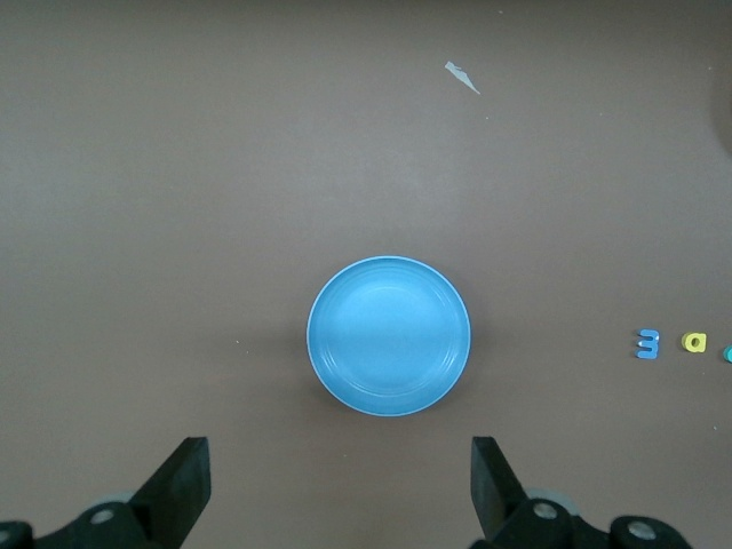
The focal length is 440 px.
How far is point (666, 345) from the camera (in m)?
0.55
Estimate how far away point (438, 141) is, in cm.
53.9
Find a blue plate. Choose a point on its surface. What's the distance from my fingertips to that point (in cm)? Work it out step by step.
Where the fingertips would meet: pixel (341, 447), depth ≈ 16.4 cm
Blue plate: pixel (387, 325), depth ≈ 55.3 cm
Ahead = object depth - fingertip depth = 55.3 - 16.4 = 38.9 cm
Right of the fingertips ≈ 3.2 cm
Down from the fingertips ≈ -0.5 cm
Total distance = √(ahead² + right² + down²) = √(38.9² + 3.2² + (-0.5)²) = 39.0 cm
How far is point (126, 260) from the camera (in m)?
0.56
